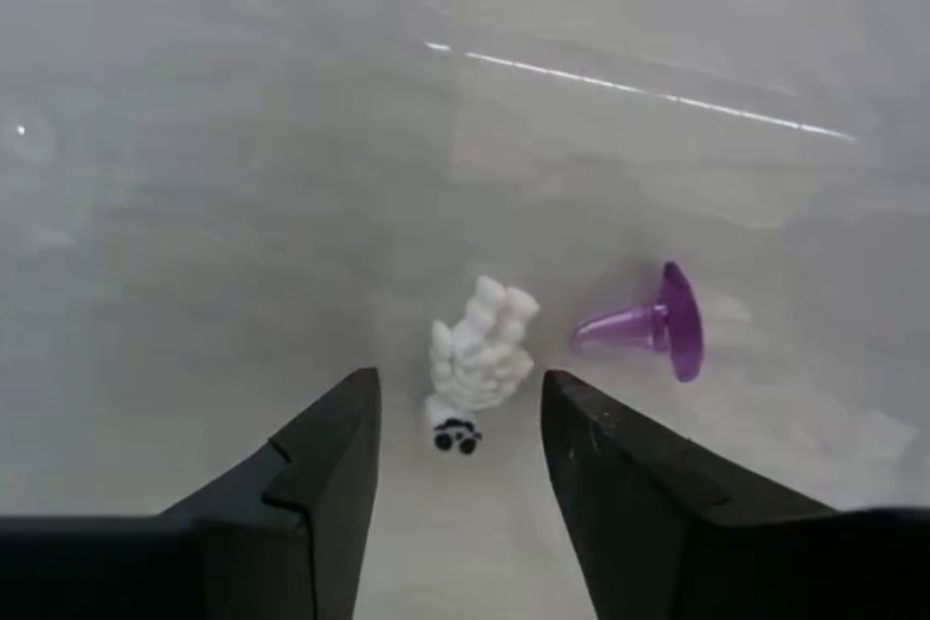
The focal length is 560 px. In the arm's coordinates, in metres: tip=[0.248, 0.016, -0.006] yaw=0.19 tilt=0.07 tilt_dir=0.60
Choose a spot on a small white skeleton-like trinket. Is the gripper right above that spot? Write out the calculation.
Small white skeleton-like trinket: pixel (476, 357)
Where the gripper would land: (474, 403)
Gap right in the image ≈ -0.001 m
Gap up in the image ≈ 0.014 m
Image right, in the arm's axes = (cos(yaw), sin(yaw)) = (cos(0.19), sin(0.19)) = (0.982, 0.189)
Image up, in the arm's axes = (-sin(yaw), cos(yaw)) = (-0.189, 0.982)
Move = gap right * image right + gap up * image up = -0.001 * (0.982, 0.189) + 0.014 * (-0.189, 0.982) = (-0.004, 0.014) m
New position = tip + move = (0.248, 0.016) + (-0.004, 0.014) = (0.244, 0.030) m
Length of the move = sqrt((-0.004)^2 + 0.014^2) = 0.015 m
Lined up (within 0.02 m)? 0.015 < 0.02, so yes
